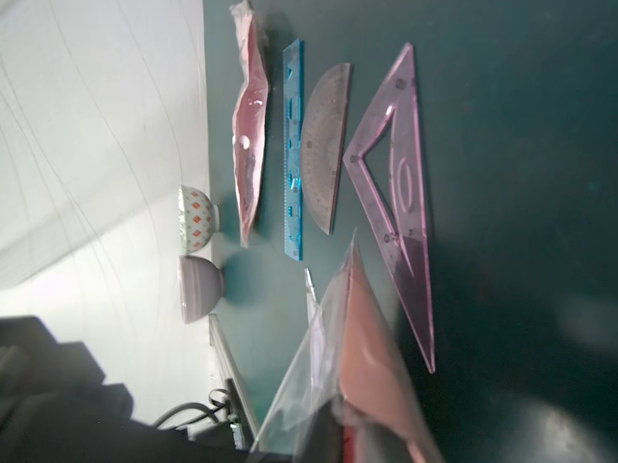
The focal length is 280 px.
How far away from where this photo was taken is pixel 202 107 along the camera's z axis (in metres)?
0.596

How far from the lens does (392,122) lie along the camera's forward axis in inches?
5.27

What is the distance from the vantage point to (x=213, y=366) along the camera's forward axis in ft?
2.228

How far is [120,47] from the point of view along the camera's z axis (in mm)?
530

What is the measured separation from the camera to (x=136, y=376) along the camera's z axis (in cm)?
66.5

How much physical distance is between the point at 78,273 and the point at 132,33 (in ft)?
1.372

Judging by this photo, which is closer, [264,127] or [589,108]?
[589,108]

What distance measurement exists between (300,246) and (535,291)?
0.562 feet

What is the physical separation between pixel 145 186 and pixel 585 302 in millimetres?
661

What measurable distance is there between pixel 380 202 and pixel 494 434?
0.336 ft

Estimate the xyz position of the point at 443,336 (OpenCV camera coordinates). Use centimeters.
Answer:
(5.8, 4.2, 11.4)

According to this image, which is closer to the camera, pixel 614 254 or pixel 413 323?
pixel 614 254

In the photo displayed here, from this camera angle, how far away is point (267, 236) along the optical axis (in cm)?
30.5

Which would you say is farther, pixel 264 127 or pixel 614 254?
pixel 264 127

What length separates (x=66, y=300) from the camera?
1.915 ft

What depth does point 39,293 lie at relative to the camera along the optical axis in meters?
0.565

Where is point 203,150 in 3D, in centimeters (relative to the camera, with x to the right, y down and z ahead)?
(-21.2, -15.9, 61.3)
